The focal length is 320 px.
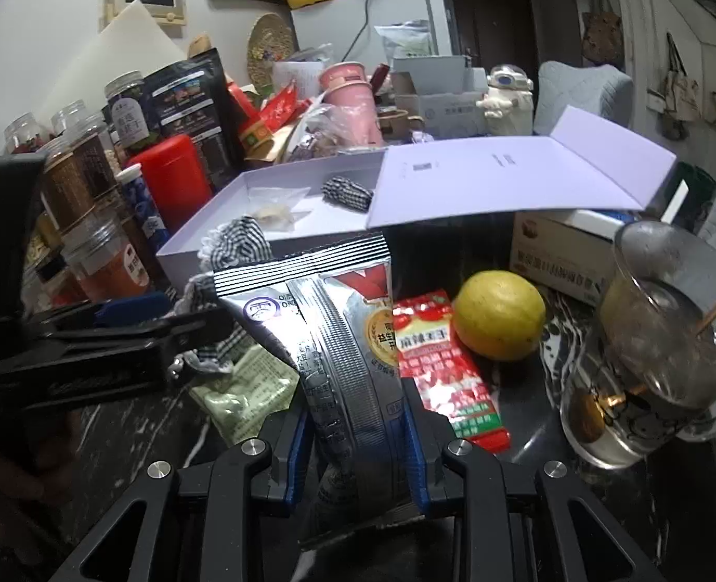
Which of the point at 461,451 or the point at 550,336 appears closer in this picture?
the point at 461,451

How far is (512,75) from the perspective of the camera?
1.503 feet

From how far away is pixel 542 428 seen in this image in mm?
150

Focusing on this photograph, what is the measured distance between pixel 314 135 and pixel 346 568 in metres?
0.472

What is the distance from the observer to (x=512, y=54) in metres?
2.563

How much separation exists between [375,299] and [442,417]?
1.77 inches

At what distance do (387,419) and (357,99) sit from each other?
50.6cm

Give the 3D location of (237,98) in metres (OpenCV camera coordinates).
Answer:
(-0.184, -0.298, 0.404)

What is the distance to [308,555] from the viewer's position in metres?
0.120

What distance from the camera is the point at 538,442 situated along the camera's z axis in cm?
14.5

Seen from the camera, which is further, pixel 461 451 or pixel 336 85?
pixel 336 85

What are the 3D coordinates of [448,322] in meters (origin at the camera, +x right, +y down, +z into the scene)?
(0.063, 0.022, 0.215)

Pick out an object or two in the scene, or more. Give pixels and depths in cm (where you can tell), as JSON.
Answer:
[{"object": "silver snack pouch", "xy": [348, 341], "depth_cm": 9.7}, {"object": "yellow lemon", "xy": [499, 315], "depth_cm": 16.4}, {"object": "box", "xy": [182, 253]}, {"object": "scrunchie", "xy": [236, 248], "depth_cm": 20.3}]

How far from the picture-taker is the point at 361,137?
46.0 centimetres

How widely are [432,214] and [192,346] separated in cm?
17.5

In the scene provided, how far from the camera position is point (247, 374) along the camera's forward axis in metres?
0.189

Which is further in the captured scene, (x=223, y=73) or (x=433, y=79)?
(x=433, y=79)

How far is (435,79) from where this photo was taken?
0.580 meters
